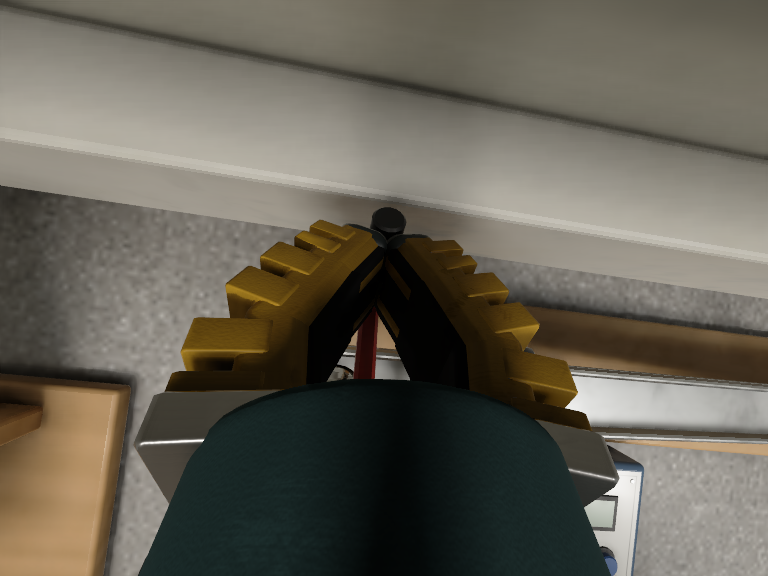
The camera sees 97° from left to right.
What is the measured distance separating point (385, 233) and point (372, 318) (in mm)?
44

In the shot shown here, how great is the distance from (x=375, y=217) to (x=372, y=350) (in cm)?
5.3

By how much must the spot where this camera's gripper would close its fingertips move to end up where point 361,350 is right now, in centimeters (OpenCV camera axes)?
(-0.8, 2.7, 1.7)

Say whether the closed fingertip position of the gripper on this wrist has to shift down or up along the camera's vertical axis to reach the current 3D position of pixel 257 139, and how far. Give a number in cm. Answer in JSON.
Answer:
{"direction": "up", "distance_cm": 5.7}

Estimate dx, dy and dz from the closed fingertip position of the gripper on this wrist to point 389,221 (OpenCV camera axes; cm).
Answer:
(0.3, -2.0, -0.4)

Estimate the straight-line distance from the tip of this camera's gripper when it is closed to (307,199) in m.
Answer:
0.063

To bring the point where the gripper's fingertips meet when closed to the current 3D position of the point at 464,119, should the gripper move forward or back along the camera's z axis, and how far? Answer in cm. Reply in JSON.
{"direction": "forward", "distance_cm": 2.6}

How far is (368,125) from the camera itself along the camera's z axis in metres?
0.140

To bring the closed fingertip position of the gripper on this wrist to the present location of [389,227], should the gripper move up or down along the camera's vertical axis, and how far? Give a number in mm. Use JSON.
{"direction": "up", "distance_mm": 18}

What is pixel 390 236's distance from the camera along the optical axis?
0.376 feet

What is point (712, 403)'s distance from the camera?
0.253m

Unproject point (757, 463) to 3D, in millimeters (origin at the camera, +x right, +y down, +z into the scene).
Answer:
(401, 188, 366)

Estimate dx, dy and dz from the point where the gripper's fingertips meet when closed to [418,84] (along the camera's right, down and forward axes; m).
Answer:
(0.016, -0.083, 0.024)

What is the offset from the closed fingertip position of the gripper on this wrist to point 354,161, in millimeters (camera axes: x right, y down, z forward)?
(-11, -50, 21)

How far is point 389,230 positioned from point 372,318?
0.045 m

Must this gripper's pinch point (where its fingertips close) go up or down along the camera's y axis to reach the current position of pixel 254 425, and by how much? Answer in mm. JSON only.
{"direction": "down", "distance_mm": 20}

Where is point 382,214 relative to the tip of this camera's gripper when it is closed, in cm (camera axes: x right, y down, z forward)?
(0.1, -2.3, -0.3)

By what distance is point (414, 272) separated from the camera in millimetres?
101

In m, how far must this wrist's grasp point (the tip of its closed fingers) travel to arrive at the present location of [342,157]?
0.057

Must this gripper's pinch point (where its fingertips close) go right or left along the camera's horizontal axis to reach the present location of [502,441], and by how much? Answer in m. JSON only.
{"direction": "right", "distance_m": 0.016}
